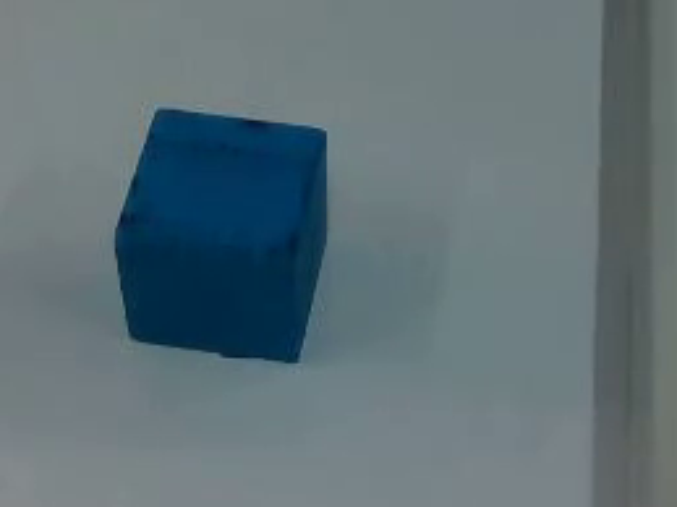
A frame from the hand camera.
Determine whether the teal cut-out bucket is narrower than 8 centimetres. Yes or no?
Not in frame.
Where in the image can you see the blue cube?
(223, 239)
